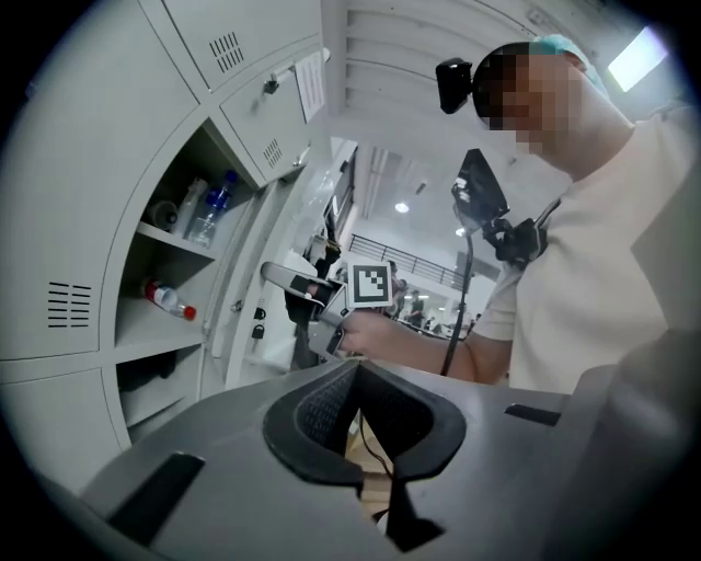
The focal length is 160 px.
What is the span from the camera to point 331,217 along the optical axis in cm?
381.7

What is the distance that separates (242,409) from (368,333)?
19.9 cm

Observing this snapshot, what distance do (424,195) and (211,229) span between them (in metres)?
5.60

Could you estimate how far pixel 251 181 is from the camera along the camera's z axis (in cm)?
36.1

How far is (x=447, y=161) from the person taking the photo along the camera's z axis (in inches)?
51.22

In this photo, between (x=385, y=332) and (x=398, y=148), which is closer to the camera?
(x=385, y=332)

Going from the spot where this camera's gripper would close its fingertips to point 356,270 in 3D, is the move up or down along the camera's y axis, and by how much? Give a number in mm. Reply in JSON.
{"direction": "up", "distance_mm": 67}

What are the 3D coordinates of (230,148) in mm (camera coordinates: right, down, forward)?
(-261, -277, 244)

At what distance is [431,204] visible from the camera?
16.056 feet

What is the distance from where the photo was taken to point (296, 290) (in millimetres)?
220

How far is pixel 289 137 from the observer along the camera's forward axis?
15.80 inches

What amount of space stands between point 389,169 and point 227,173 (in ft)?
16.75

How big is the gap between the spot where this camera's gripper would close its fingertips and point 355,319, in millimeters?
120

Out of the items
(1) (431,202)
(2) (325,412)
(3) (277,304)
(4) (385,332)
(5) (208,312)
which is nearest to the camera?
(2) (325,412)

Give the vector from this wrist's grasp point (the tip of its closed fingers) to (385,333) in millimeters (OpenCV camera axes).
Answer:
(37, 27, 126)

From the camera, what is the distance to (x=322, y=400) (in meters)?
0.07

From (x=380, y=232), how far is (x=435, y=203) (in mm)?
2299

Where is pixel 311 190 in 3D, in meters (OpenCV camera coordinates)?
(-0.205, -0.429, 0.720)

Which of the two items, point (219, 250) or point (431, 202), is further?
point (431, 202)

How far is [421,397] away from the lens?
0.06 metres

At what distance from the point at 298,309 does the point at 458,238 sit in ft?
22.02

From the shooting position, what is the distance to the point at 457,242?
219.44 inches

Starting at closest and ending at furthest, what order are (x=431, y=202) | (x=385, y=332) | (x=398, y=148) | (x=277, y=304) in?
(x=385, y=332) → (x=277, y=304) → (x=398, y=148) → (x=431, y=202)

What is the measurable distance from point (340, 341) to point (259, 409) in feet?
0.61

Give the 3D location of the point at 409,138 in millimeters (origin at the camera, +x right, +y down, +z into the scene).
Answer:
(518, -1348, 1250)

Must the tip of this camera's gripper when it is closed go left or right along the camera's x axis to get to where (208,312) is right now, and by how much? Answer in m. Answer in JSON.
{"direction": "left", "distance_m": 0.391}
